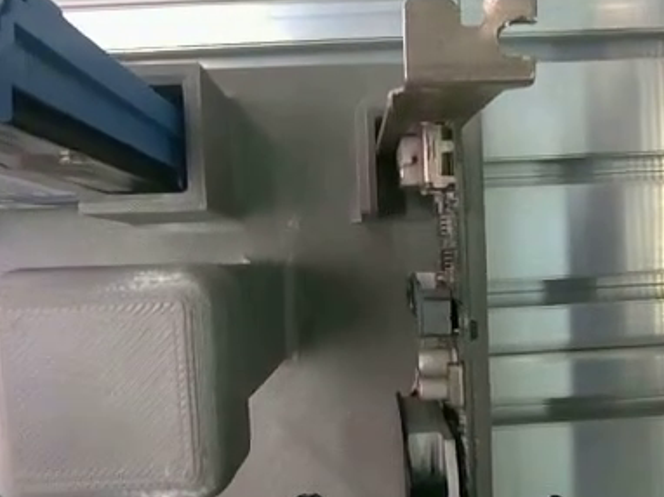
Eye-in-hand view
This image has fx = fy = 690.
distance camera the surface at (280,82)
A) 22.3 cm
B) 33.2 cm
A

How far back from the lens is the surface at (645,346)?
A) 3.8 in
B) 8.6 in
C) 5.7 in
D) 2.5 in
B

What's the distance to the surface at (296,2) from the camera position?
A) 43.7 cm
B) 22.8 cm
B

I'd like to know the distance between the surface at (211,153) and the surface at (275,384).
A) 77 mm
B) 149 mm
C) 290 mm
A

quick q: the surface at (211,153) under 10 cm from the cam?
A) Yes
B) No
B

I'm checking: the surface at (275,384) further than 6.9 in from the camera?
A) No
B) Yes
B

